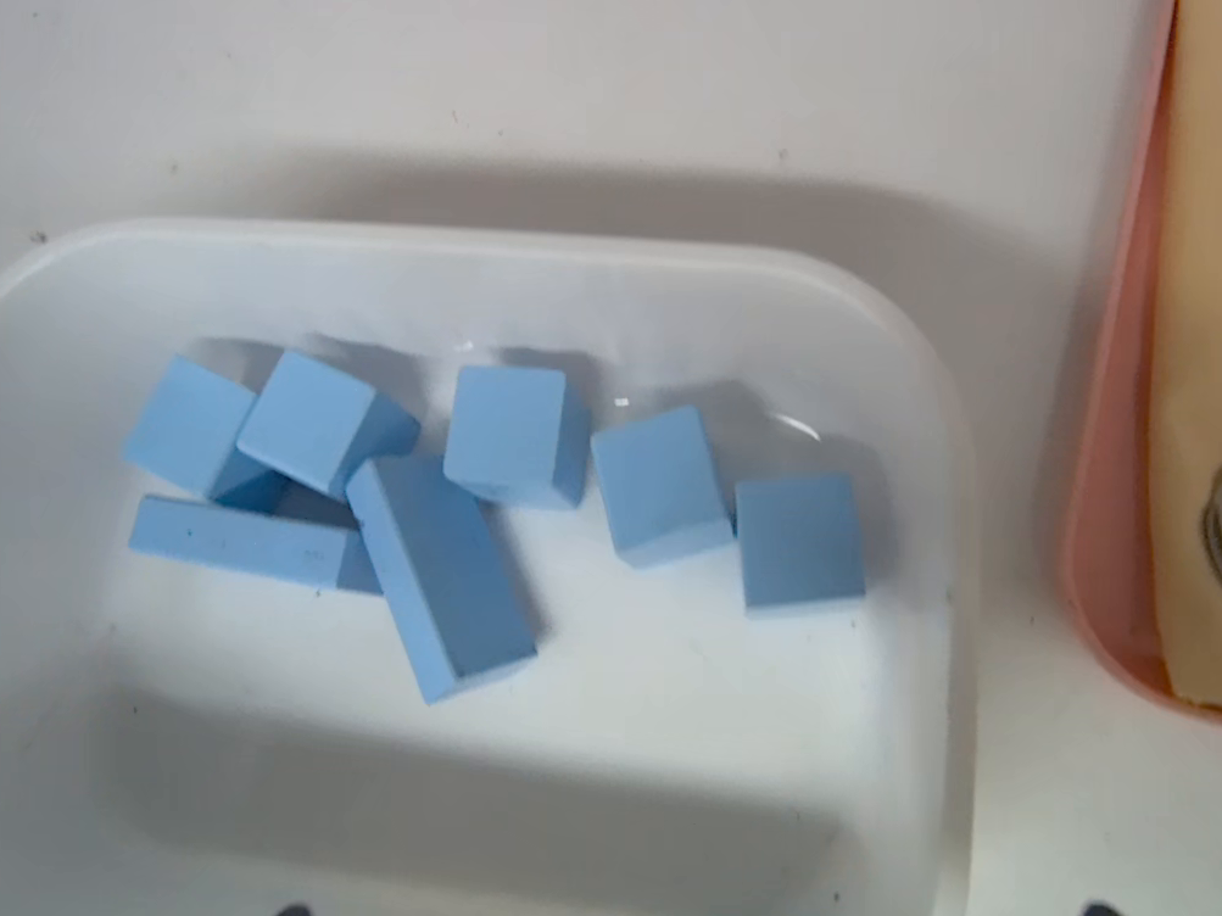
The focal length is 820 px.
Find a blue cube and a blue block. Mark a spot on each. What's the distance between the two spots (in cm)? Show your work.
Blue cube: pixel (658, 476), depth ≈ 20.9 cm
Blue block: pixel (447, 584), depth ≈ 21.3 cm
Gap in the image plane ≈ 6.1 cm
Depth gap = 21.3 - 20.9 = 0.4 cm
Total distance = √(gap in the image plane² + depth gap²) = √(6.1² + 0.4²) = 6.1 cm
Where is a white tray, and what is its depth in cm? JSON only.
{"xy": [625, 867], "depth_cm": 21.7}
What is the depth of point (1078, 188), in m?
0.250
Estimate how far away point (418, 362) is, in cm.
23.7
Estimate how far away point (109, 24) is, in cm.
29.6
